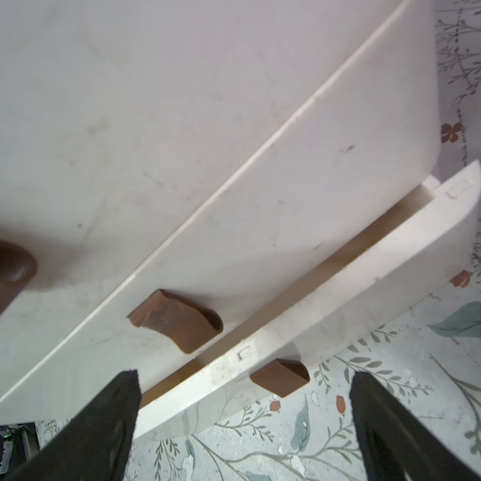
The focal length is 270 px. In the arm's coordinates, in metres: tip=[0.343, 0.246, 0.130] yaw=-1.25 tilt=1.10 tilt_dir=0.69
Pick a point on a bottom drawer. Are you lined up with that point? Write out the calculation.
Bottom drawer: at (342, 287)
Where the gripper would land if lowered straight down: (347, 394)
Offset right in the picture ≈ 0.029 m
Offset up in the picture ≈ 0.040 m
Picture right, in the arm's axes = (cos(yaw), sin(yaw)) = (cos(-1.25), sin(-1.25)) = (0.315, -0.949)
Picture up, in the arm's axes = (-sin(yaw), cos(yaw)) = (0.949, 0.315)
Move = offset right × picture right + offset up × picture up = 0.029 × (0.315, -0.949) + 0.040 × (0.949, 0.315) = (0.047, -0.015) m
Goal = tip + move = (0.343, 0.246) + (0.047, -0.015) = (0.390, 0.231) m
Length of the move = √(0.047² + (-0.015)²) = 0.049 m
Lined up (within 0.02 m)? 0.049 ≥ 0.02, so no
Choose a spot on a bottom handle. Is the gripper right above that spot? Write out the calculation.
Bottom handle: at (278, 377)
Where the gripper would land if lowered straight down: (347, 394)
Offset right in the picture ≈ -0.022 m
Offset up in the picture ≈ 0.007 m
Picture right, in the arm's axes = (cos(yaw), sin(yaw)) = (cos(-1.25), sin(-1.25)) = (0.315, -0.949)
Picture up, in the arm's axes = (-sin(yaw), cos(yaw)) = (0.949, 0.315)
Move = offset right × picture right + offset up × picture up = -0.022 × (0.315, -0.949) + 0.007 × (0.949, 0.315) = (0.000, 0.023) m
Goal = tip + move = (0.343, 0.246) + (0.000, 0.023) = (0.343, 0.269) m
Length of the move = √(0.000² + 0.023²) = 0.023 m
Lined up (within 0.02 m)? 0.023 ≥ 0.02, so no
